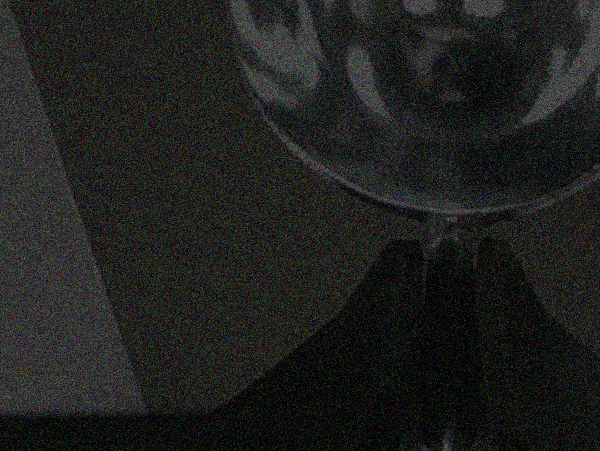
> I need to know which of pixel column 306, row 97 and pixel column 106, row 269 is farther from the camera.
pixel column 106, row 269
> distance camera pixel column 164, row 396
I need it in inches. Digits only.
25.3
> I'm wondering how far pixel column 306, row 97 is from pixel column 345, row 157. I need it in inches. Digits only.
0.4
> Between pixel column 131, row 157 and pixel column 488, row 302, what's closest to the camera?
pixel column 488, row 302
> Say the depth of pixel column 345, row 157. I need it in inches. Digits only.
4.8
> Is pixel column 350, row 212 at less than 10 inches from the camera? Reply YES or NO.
NO
